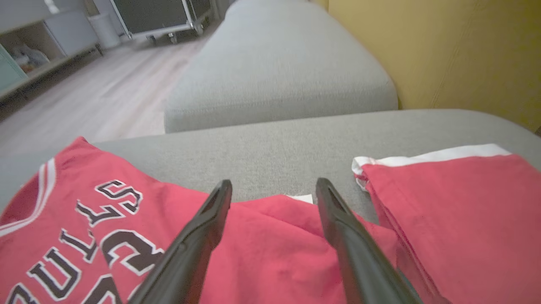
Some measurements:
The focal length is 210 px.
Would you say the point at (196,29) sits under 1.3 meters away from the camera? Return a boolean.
false
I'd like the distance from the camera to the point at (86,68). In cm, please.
202 centimeters
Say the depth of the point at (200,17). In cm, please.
222 centimeters
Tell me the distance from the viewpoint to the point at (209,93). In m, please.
0.47 meters
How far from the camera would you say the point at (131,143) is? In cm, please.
32 centimeters
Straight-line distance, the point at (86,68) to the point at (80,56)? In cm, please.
65 centimeters
